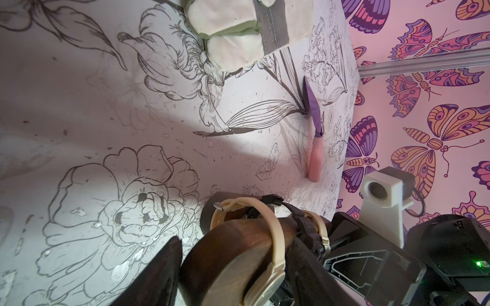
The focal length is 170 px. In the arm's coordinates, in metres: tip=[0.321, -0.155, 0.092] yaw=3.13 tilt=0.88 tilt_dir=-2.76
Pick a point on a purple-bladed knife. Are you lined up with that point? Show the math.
Purple-bladed knife: pixel (317, 150)
Spot straight below the gripper: (215, 232)
Gap right in the image ~ 0.310 m
Gap up in the image ~ 0.005 m
Image right, in the arm's axes = (cos(yaw), sin(yaw)) = (cos(3.13), sin(3.13)) = (-1.000, 0.012)
Image up, in the arm's axes = (-sin(yaw), cos(yaw)) = (-0.012, -1.000)
Move = gap right * image right + gap up * image up = 0.310 * (-1.000, 0.012) + 0.005 * (-0.012, -1.000) = (-0.310, -0.001) m
New position = tip + move = (0.321, -0.155) + (-0.310, -0.001) = (0.011, -0.156) m
Distance to move = sqrt((-0.310)**2 + (-0.001)**2) = 0.310 m
Lined up (within 0.02 m)? 0.310 >= 0.02, so no
